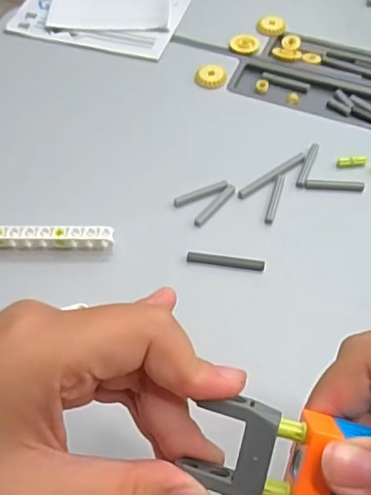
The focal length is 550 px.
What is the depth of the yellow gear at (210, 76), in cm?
44.2
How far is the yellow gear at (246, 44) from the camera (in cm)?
46.8
